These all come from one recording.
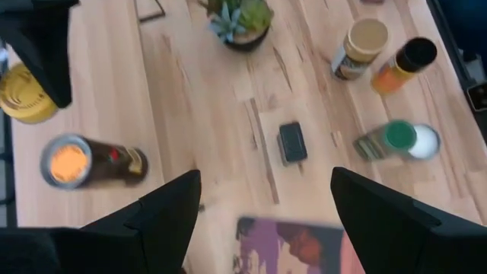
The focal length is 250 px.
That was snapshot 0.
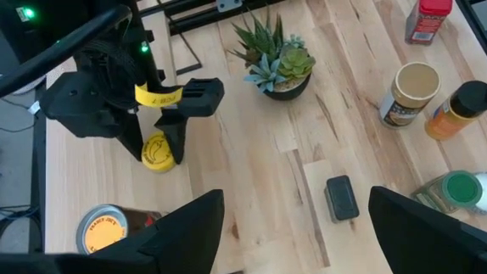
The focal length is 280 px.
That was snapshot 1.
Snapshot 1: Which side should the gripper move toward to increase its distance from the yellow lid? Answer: Right
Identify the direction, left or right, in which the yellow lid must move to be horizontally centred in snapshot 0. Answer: Right
